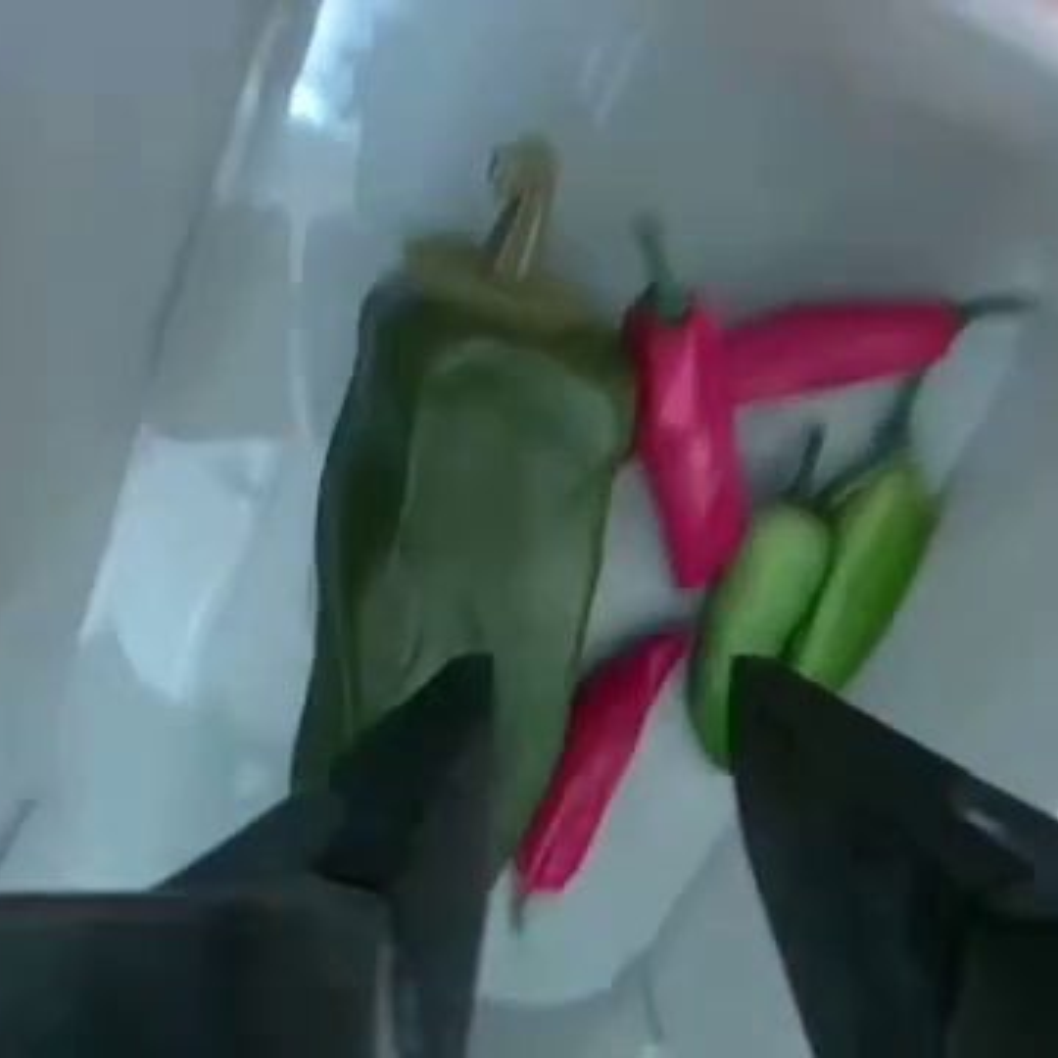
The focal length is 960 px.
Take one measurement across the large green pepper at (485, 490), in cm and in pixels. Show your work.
Real size ≈ 3.9 cm
Edges: (330, 455), (602, 517)
Size in the image = √((602 - 330)² + (517 - 455)²) = 279 px
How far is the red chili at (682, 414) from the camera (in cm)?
14.4
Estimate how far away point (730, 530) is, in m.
0.145
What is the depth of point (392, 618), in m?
0.130
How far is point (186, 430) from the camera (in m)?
0.148
